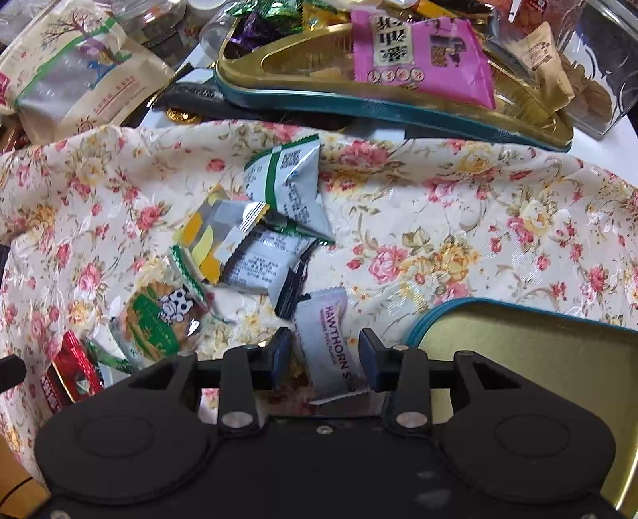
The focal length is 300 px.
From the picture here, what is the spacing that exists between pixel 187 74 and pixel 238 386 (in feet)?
0.887

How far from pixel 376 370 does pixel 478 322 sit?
0.329 feet

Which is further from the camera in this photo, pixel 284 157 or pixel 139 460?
pixel 284 157

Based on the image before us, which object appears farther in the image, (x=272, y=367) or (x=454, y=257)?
(x=454, y=257)

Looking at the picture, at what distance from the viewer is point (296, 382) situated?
0.532 feet

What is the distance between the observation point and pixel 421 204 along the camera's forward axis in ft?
0.632

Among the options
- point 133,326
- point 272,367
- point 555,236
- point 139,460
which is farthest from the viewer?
point 555,236

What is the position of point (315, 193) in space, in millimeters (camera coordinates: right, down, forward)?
(-7, -41, 176)

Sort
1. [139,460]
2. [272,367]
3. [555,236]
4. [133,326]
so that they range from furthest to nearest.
[555,236] → [133,326] → [272,367] → [139,460]

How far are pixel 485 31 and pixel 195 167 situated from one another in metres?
0.257

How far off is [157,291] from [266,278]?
72mm

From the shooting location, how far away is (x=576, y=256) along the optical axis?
177mm

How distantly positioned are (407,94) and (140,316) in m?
0.217

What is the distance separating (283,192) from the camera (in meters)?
0.161

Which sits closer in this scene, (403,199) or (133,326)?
(133,326)

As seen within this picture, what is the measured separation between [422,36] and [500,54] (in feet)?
0.244

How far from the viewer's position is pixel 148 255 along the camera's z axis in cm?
18.6

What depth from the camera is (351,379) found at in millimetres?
153

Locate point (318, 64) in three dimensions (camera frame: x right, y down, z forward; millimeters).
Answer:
(-6, -139, 176)

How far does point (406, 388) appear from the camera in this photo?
0.229 feet

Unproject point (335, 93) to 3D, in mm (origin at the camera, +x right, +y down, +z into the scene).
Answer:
(5, -105, 165)

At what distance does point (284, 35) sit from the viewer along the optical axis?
163mm

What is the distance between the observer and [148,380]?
70 millimetres
